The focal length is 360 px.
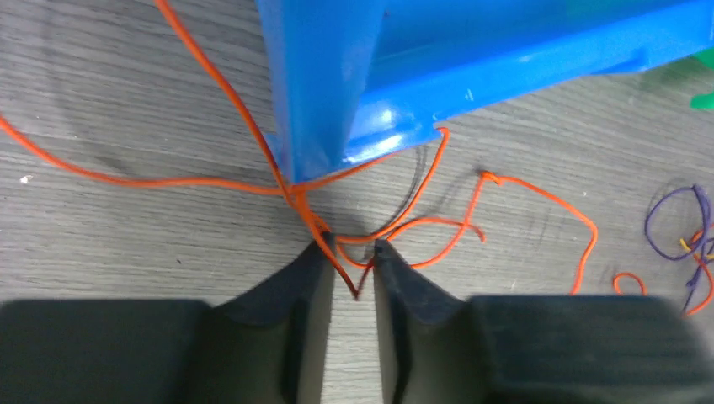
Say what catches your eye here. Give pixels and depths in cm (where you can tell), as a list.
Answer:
- orange strand (296, 202)
- blue bin (320, 84): 5.3 cm

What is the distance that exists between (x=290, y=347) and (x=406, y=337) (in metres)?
0.023

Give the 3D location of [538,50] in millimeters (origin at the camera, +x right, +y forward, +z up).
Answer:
(48, 96, 41)

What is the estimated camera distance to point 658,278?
0.241 m

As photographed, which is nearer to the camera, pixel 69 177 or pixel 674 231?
pixel 69 177

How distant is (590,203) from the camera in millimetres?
199

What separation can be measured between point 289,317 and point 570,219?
181 millimetres

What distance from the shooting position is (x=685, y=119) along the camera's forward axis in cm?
20.7

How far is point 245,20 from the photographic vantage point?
120 mm

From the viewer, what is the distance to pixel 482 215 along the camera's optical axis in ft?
0.576

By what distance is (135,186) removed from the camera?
122 mm

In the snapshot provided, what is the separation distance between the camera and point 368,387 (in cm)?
18.1

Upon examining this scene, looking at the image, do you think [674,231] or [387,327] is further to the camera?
[674,231]

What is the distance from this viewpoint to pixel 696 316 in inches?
10.67

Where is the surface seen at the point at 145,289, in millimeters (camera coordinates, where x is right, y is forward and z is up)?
(-78, 133, -32)

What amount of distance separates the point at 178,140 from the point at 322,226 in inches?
2.42

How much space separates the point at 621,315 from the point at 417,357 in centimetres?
3.0

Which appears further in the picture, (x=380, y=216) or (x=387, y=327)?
(x=380, y=216)
